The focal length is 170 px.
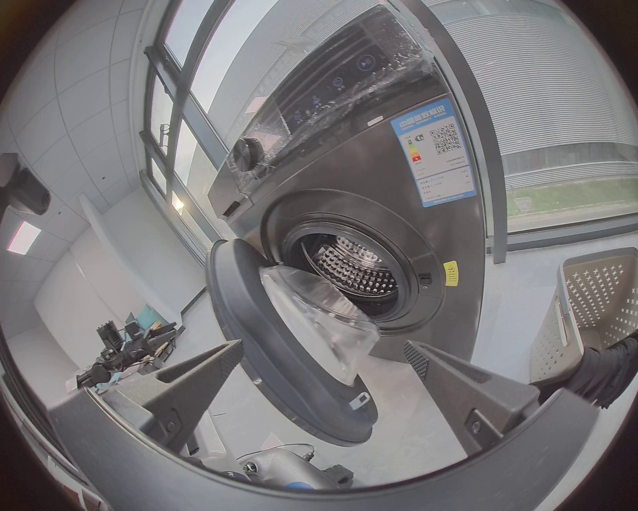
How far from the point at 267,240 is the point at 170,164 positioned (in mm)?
2723

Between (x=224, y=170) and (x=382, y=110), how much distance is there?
345 millimetres

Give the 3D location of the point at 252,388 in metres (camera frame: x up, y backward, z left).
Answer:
(-0.755, -0.798, 0.379)

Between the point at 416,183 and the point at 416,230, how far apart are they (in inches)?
2.61

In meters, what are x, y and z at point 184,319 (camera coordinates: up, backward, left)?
(-1.251, -2.753, 2.660)

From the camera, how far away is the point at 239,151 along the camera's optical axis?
265 millimetres

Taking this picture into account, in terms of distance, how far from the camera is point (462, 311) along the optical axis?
0.849ft

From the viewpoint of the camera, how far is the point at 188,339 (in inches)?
75.77

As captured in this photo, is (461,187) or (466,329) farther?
(466,329)

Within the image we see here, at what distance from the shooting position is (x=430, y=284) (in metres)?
0.27

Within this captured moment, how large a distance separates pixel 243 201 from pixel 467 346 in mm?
638

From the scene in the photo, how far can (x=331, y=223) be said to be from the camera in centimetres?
29.3

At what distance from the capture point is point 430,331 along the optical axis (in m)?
0.34

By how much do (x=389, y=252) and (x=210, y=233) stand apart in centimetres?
272.3

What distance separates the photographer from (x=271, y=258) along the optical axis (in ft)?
1.64

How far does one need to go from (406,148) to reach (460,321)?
0.34 metres

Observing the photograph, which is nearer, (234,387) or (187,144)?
(234,387)

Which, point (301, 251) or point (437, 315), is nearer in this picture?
point (437, 315)

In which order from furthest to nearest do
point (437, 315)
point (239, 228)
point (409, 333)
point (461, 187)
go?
point (239, 228) → point (409, 333) → point (437, 315) → point (461, 187)

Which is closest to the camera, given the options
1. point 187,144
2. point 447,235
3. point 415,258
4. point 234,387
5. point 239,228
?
point 447,235

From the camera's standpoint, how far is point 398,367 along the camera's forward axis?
55.0cm

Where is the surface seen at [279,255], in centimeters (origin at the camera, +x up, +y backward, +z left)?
(0.0, -46.7, 11.0)

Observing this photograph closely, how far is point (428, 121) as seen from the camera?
127 mm
